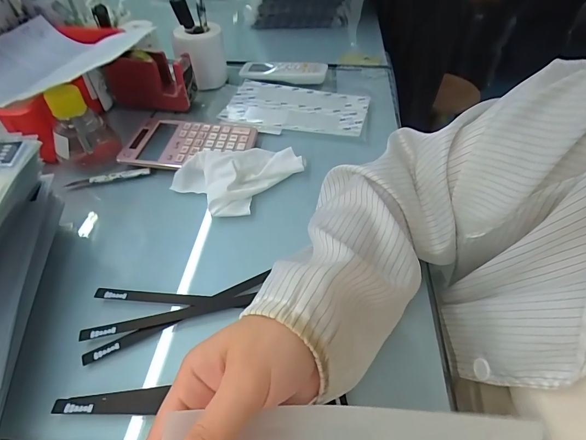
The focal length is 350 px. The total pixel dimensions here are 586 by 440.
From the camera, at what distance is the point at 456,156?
28.9cm

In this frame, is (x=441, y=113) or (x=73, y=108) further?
(x=441, y=113)

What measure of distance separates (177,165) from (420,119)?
2.975 ft

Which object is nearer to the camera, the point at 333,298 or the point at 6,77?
the point at 333,298

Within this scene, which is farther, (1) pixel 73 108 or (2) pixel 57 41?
(2) pixel 57 41

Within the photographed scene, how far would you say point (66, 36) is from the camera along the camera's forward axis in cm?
64.1

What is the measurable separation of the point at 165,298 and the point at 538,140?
0.34 meters

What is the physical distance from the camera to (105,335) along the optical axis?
31.7 cm

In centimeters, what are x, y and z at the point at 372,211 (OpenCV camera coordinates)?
(6.4, -0.7, 28.2)

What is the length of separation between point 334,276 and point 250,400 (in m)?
0.08

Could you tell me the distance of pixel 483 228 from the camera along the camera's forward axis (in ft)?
0.94

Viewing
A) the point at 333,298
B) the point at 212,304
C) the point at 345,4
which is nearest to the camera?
the point at 333,298

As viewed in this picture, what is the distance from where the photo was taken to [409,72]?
954 mm

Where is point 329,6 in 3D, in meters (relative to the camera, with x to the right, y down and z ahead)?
(0.085, -0.493, 0.810)

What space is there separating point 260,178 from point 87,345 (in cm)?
25.8

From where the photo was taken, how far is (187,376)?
0.18 meters

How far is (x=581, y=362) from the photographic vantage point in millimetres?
199

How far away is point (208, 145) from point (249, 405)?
39.7 cm

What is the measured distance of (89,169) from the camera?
1.571ft

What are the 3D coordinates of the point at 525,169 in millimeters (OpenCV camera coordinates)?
(161, -35, 242)

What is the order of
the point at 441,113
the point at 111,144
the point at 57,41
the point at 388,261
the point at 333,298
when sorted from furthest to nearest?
the point at 441,113 → the point at 57,41 → the point at 111,144 → the point at 388,261 → the point at 333,298

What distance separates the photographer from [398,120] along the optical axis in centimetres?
58.3

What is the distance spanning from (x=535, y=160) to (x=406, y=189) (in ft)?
0.34
